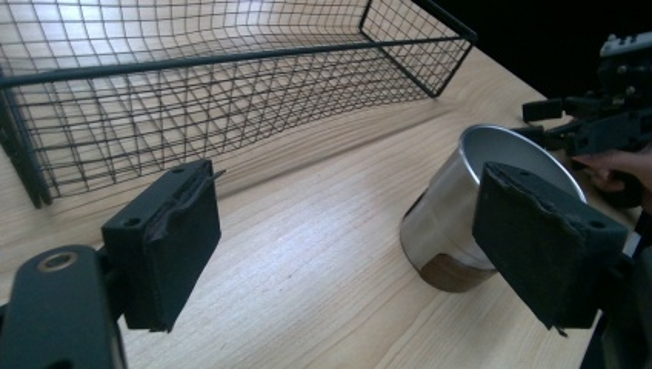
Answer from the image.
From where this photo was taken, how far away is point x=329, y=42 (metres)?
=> 0.389 meters
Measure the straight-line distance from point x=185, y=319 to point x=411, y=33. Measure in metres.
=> 0.478 meters
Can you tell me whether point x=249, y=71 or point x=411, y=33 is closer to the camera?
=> point x=249, y=71
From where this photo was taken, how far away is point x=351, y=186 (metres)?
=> 0.254 meters
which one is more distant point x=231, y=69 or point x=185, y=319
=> point x=231, y=69
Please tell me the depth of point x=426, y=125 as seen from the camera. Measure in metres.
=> 0.342 meters
